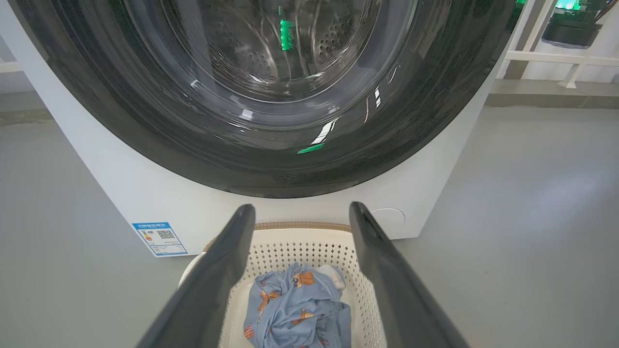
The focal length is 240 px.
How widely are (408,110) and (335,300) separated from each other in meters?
0.299

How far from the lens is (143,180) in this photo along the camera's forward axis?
0.359 metres

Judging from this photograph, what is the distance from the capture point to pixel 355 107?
12.47 inches

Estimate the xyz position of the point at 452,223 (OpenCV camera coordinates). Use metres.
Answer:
(0.364, 0.137, 0.607)

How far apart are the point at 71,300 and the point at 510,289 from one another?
0.879 meters

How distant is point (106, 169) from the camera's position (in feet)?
1.122

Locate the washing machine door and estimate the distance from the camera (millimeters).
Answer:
(145, 126), 281 millimeters

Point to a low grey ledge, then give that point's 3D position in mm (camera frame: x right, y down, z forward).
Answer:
[532, 94], at (1116, -382, 1157)

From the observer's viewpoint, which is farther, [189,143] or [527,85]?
[527,85]

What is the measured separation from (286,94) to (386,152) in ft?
0.527

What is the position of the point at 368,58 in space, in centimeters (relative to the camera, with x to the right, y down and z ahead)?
(7.5, -14.4, 30.5)

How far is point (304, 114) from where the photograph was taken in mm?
342

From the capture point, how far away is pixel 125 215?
0.410 metres

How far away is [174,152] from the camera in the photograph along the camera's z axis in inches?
11.95

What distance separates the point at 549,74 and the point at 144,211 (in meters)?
1.905

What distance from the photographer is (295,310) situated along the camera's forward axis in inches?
13.38

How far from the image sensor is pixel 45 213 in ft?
2.014

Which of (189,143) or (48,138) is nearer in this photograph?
(189,143)

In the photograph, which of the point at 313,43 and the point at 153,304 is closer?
the point at 313,43
